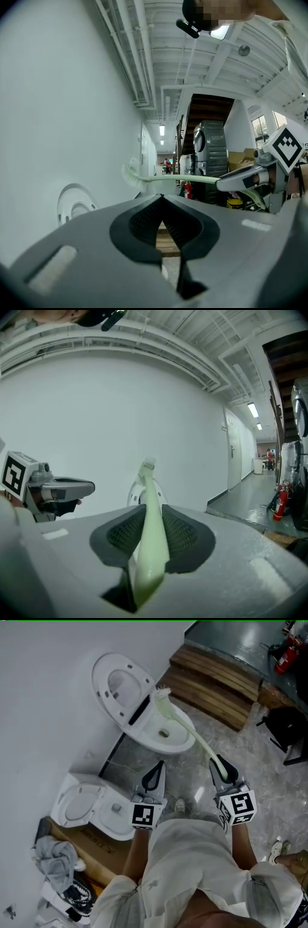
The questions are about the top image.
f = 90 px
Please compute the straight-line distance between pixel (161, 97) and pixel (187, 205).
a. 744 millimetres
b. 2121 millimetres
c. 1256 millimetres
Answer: b
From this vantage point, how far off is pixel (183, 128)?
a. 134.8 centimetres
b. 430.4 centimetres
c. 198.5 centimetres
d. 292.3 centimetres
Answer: d
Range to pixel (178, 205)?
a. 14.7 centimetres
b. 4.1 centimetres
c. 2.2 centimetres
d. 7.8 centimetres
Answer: d
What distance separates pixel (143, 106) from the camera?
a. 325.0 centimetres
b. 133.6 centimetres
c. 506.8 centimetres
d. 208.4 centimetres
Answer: d
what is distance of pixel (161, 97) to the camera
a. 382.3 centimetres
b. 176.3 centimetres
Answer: b
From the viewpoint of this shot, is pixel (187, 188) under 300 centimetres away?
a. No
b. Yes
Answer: b
